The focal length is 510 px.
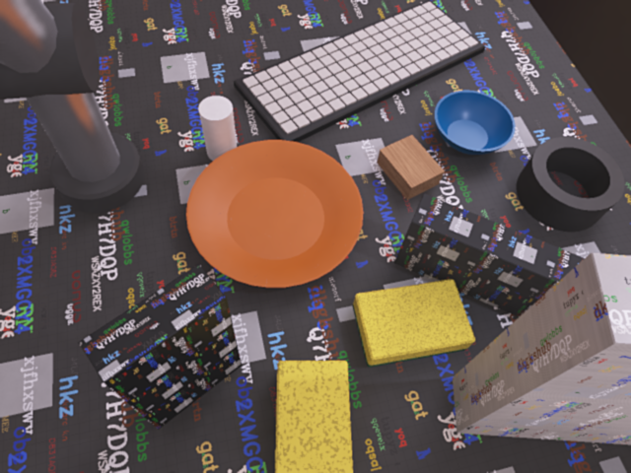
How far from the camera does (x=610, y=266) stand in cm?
28.1

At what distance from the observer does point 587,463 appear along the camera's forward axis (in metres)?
0.48

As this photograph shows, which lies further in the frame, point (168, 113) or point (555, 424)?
point (168, 113)

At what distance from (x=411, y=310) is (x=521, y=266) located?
4.50 inches

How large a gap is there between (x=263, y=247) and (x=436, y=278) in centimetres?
19.6

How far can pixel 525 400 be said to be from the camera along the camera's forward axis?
36.7 cm

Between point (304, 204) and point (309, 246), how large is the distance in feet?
0.19

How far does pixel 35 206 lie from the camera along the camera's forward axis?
1.934ft

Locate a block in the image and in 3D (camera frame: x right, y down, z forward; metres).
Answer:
(409, 167), at (0.115, -0.085, 0.619)

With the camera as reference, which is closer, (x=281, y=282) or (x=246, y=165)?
(x=281, y=282)

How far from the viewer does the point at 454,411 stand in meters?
0.50

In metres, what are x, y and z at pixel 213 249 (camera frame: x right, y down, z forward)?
(-0.112, 0.015, 0.555)

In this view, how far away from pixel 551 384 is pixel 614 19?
2.02 meters

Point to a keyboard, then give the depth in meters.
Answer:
[356,71], 0.711 meters

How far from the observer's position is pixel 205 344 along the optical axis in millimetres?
401

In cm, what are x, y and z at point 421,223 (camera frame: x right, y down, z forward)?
(10.5, -1.3, 50.1)

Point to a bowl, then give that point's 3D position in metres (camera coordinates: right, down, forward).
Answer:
(473,122), at (0.216, -0.155, 0.692)

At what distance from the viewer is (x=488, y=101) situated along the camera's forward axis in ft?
2.23

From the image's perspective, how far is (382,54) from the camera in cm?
73.1

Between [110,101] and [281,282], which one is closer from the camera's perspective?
[281,282]
